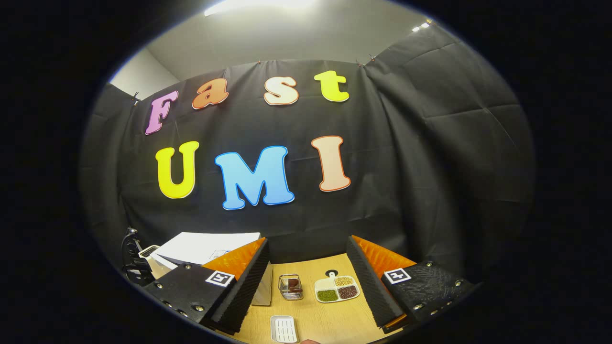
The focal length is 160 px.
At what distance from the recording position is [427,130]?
490 mm

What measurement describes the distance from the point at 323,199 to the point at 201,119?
2.547 feet

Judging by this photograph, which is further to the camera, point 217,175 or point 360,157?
point 360,157

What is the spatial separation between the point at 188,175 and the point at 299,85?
2.592ft

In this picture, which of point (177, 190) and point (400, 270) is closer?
point (400, 270)

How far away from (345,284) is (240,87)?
1.148m

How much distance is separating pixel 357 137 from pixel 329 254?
70.3 cm

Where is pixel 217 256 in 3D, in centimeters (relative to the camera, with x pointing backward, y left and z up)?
(-35.3, 27.9, -28.9)

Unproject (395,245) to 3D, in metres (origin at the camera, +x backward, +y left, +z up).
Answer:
(-0.660, -0.493, -0.448)

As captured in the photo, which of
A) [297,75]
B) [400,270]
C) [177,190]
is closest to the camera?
[400,270]

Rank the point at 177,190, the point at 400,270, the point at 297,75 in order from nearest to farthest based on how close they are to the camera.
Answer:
the point at 400,270 < the point at 177,190 < the point at 297,75

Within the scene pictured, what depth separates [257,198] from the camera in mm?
652

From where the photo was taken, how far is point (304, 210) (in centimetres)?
68.6

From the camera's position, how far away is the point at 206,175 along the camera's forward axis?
607 millimetres

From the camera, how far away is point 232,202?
630 millimetres

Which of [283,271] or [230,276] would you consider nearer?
[230,276]

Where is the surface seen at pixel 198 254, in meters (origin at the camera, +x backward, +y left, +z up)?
(-0.341, 0.355, -0.299)

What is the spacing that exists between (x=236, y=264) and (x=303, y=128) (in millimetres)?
700

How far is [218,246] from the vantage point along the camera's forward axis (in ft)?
1.376

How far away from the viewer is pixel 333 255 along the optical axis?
2.238 feet

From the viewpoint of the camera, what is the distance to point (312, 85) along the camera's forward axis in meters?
0.728

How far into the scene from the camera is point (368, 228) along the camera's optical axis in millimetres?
722

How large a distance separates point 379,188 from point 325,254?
47.8 centimetres
